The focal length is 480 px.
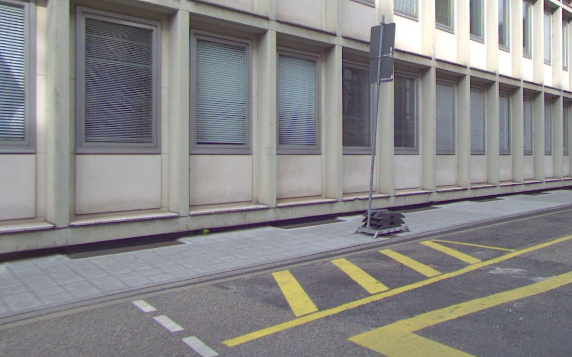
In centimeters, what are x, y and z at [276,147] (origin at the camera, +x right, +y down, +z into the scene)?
(-19, -61, 978)

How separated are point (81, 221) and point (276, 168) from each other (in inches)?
161

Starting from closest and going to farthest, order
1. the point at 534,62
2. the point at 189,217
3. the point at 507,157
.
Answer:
the point at 189,217
the point at 507,157
the point at 534,62

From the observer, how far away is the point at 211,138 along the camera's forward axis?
30.3ft

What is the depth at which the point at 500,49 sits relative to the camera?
15.9 meters

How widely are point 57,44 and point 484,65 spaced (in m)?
13.3

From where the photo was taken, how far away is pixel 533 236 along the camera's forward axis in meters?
8.64

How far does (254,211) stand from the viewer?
9.51 metres

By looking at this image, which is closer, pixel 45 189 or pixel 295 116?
pixel 45 189

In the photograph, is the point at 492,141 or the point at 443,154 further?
the point at 492,141

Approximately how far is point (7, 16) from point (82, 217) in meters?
3.02

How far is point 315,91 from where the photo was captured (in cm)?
1090

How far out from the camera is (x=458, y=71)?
47.5 feet

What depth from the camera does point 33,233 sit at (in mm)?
7085

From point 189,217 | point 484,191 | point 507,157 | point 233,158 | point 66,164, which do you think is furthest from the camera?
point 507,157

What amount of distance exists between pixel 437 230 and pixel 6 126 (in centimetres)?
757

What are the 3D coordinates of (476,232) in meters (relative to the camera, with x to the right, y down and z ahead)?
(3.74, 1.02, 9.30)

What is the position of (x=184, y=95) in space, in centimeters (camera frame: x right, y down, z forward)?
(-177, -141, 848)

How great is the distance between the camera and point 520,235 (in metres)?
8.77

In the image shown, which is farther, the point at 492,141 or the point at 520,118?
the point at 520,118

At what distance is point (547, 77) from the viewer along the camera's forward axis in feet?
62.4

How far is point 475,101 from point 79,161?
12461 millimetres

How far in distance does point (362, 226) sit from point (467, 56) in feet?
27.0
